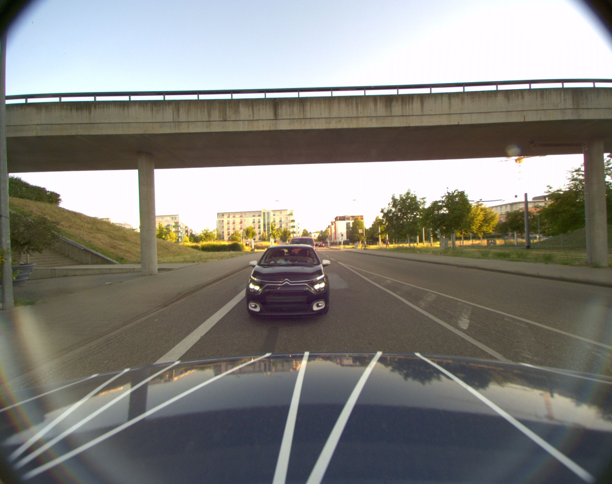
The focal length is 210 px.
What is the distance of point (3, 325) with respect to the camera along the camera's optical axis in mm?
4391

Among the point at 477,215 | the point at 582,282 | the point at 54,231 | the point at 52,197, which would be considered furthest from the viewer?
the point at 477,215

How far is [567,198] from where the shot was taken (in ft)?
71.6

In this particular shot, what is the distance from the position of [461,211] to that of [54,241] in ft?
87.1

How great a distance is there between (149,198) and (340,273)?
9.59 m

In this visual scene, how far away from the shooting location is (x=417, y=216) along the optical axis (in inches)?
1074

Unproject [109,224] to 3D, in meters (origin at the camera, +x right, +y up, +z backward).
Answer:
(-20.94, 2.10, -22.75)

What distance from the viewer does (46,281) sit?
10.9m

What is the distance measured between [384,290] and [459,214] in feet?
53.0

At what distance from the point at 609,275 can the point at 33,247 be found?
881 inches

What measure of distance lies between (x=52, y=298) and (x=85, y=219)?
20.1m

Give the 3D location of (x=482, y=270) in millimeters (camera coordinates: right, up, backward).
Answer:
(8875, -1329, -10879)

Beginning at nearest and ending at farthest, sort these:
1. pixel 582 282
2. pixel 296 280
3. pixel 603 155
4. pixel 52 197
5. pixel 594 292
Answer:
pixel 296 280, pixel 594 292, pixel 582 282, pixel 603 155, pixel 52 197

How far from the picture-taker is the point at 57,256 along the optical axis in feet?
45.7

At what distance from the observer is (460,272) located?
10.9 m

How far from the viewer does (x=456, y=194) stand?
776 inches

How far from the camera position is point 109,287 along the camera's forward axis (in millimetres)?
7823

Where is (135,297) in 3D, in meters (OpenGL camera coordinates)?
(-5.03, -1.57, -6.31)

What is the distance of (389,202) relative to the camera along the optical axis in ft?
91.2

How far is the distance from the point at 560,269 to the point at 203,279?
16276mm

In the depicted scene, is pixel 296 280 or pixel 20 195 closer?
pixel 296 280

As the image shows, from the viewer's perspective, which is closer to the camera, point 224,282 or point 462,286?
point 462,286

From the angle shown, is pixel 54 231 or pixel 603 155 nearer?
pixel 54 231
